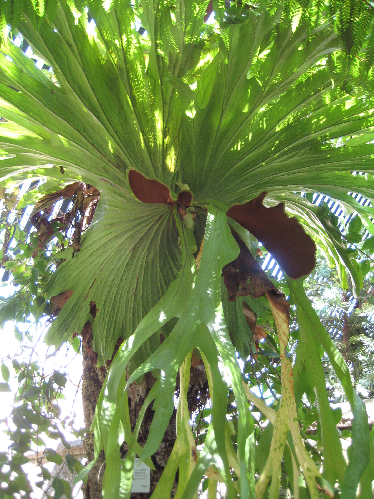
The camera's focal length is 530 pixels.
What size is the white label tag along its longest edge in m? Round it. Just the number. 0.1
